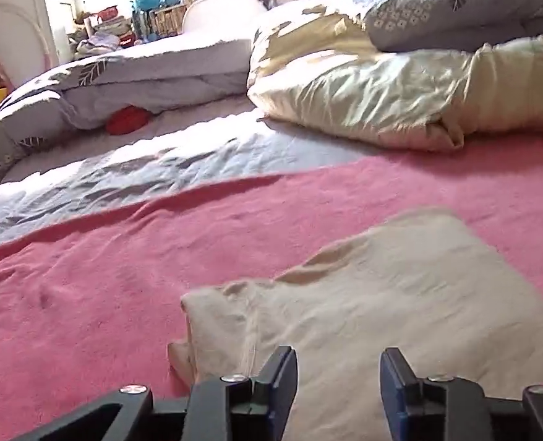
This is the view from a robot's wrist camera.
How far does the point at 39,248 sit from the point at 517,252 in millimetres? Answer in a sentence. A string stretched from the point at 517,252 to the point at 39,248 would measure 500 mm.
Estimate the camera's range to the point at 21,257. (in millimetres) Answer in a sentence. Seen from the camera, the point at 21,257 lies at a depth of 484 mm.
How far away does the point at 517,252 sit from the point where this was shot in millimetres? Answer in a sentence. In this image, the depth of the point at 517,252 is roughly 307 mm.
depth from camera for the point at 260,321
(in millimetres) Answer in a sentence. From the lens, the point at 260,321 is about 251 mm away.
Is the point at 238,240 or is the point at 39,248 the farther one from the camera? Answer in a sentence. Measured from the camera, the farther of the point at 238,240 and the point at 39,248 is the point at 39,248.
